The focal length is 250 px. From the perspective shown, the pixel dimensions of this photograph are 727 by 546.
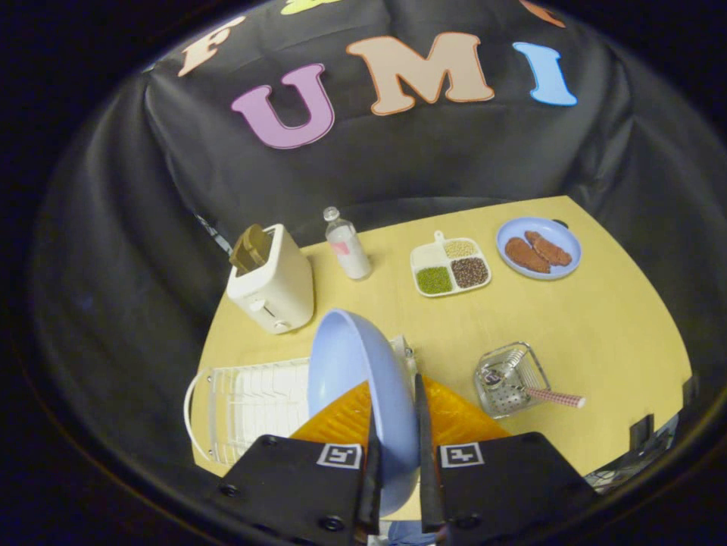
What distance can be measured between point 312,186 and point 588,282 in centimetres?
85.8

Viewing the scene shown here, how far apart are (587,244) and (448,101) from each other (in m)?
0.59

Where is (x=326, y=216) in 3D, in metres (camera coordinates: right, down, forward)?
(-0.077, -0.131, 0.491)

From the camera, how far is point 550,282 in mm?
408

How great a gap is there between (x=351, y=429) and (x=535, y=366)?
368 millimetres

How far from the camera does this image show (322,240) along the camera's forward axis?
971 millimetres

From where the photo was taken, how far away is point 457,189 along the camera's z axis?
0.75m

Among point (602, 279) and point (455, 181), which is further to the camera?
point (455, 181)

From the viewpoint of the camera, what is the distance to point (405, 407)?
93 mm

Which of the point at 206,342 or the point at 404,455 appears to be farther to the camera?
the point at 206,342

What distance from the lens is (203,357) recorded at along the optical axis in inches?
22.32

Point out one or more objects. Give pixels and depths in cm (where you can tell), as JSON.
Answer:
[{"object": "basket", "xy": [507, 380], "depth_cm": 29.7}, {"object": "spoon", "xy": [544, 395], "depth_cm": 19.3}, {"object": "white dish rack", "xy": [246, 405], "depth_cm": 40.4}, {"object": "wooden table", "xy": [594, 334], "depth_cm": 29.3}, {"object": "blue plate", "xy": [357, 371]}]

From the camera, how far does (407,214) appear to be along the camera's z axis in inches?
33.94

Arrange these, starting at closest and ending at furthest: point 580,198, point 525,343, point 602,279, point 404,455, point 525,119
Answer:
point 404,455, point 525,343, point 602,279, point 525,119, point 580,198

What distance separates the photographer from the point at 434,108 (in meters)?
0.54

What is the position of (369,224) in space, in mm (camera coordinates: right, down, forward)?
(18, -206, 914)

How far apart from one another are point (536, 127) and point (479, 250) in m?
0.53

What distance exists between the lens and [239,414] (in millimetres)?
390
